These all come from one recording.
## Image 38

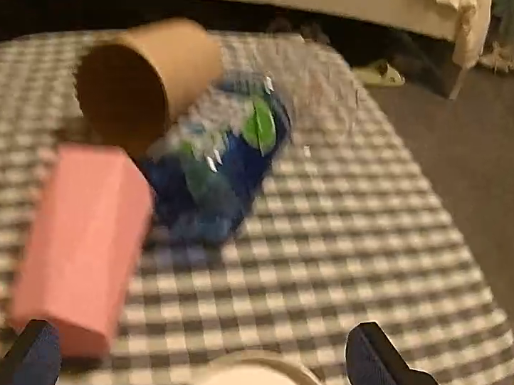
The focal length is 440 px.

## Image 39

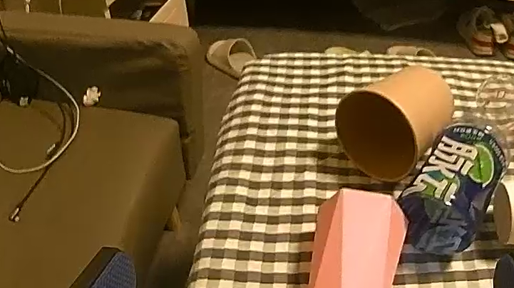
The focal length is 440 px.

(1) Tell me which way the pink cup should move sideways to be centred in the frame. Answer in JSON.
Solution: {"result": "left"}
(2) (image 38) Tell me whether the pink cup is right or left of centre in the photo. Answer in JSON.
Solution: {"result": "left"}
